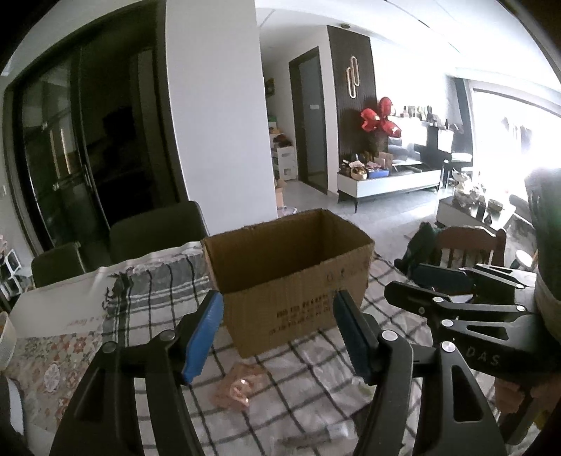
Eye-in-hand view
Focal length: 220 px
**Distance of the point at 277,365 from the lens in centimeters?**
29 centimeters

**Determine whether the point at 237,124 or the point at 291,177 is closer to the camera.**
The point at 237,124

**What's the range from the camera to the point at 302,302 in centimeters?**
28 centimeters

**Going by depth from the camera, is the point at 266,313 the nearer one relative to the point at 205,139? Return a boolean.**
True

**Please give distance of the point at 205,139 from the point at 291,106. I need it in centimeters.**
255 centimeters

